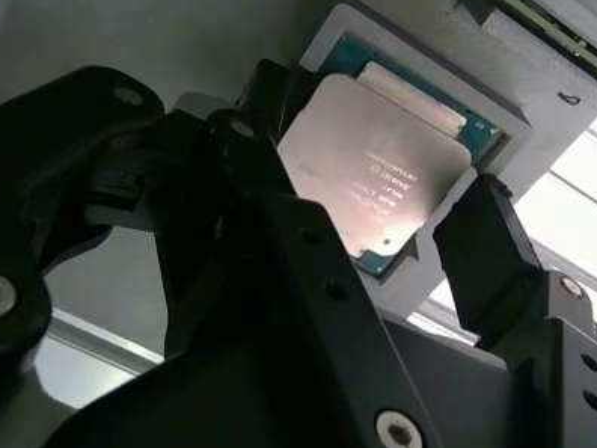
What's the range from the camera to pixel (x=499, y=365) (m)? 0.093 metres
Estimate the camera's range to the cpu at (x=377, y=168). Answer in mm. 146 millimetres
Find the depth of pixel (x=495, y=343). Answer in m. 0.115 metres
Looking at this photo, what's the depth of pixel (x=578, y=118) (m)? 0.151 metres
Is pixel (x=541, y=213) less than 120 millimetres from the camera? no
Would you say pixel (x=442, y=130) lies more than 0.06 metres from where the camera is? yes
